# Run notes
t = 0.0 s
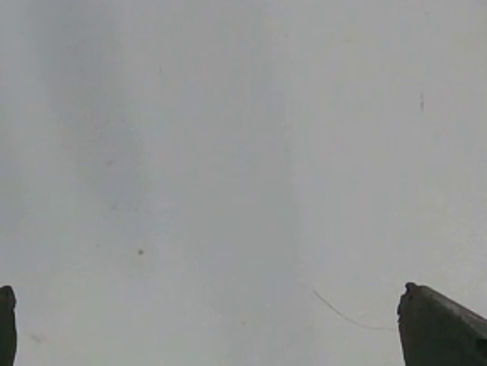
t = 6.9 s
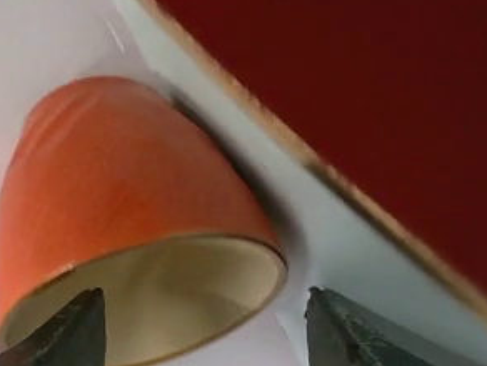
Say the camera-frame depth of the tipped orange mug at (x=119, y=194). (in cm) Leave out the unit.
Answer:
12.8
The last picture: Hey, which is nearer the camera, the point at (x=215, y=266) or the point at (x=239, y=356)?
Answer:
point at (x=215, y=266)
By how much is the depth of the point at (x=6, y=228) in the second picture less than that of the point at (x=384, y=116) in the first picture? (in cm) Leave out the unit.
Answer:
19.0
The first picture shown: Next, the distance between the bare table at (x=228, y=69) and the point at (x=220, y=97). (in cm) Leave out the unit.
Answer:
1.4
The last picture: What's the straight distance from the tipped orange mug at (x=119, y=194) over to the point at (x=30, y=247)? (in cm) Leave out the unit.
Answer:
2.0
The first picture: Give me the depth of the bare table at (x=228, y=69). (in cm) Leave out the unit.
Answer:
33.1
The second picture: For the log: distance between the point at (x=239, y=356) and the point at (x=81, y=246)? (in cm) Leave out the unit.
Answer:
9.8
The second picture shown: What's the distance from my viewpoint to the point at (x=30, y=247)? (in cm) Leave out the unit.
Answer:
12.6
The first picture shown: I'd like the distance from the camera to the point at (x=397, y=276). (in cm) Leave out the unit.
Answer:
33.2
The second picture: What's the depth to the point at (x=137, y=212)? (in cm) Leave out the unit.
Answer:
12.6
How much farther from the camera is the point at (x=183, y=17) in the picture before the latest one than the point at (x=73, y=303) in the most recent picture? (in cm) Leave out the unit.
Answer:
20.0
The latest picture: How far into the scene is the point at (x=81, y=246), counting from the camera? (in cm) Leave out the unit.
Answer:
12.2
